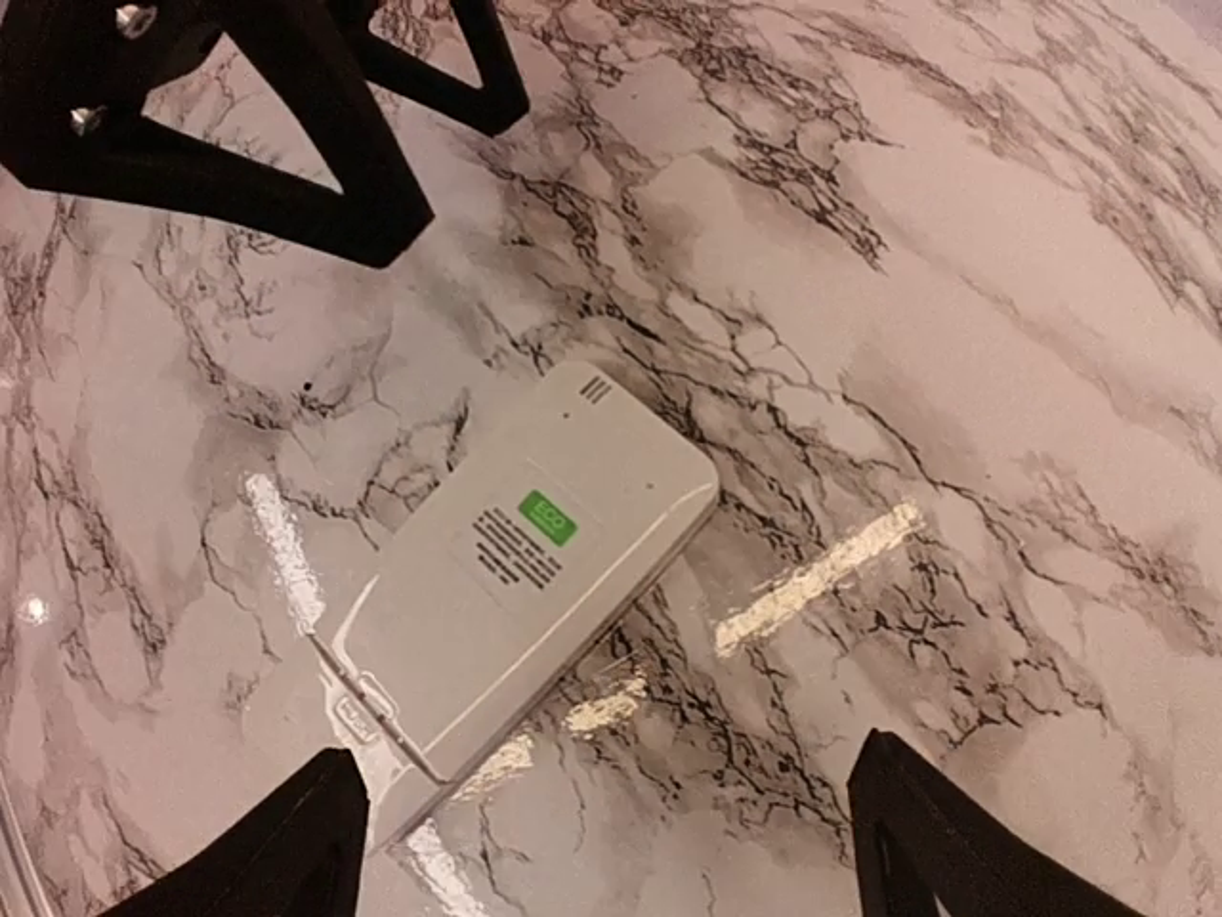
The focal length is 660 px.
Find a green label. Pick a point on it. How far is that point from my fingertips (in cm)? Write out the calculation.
Where the fingertips would meet: at (610, 783), depth ≈ 9.4 cm
Green label: at (537, 507), depth ≈ 15.9 cm
Ahead = object depth - fingertip depth = 15.9 - 9.4 = 6.5 cm
Right of the fingertips ≈ -1.7 cm
Down from the fingertips ≈ -3.8 cm
Distance = √(ahead² + right² + down²) = √(6.5² + (-1.7)² + (-3.8)²) = 7.7 cm
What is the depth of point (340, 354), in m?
0.20
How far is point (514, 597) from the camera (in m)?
0.15
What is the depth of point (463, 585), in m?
0.16
